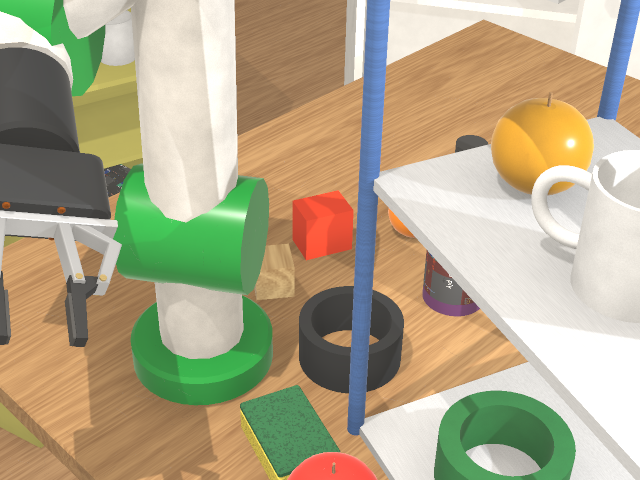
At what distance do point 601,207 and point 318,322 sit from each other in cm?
43.7

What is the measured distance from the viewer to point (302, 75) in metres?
3.12

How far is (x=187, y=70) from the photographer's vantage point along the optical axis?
752mm

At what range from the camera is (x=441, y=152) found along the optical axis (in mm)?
1273

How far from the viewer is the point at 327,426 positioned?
89.9 centimetres

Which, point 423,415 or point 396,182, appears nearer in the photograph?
point 396,182

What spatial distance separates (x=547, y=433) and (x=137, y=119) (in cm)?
152.3

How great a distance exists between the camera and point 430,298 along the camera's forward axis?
1.02 meters

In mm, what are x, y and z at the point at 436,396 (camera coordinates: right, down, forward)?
(106, 143, 917)

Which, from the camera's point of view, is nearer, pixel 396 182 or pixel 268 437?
pixel 396 182

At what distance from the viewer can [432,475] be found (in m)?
0.84

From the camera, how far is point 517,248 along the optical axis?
2.183ft

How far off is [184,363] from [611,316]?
43.0 cm

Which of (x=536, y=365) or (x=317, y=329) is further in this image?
(x=317, y=329)

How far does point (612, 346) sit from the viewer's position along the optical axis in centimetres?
59.1

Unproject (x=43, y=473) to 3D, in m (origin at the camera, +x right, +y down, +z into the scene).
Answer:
(-0.511, 0.431, 1.855)

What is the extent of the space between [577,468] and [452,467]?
13.0 cm
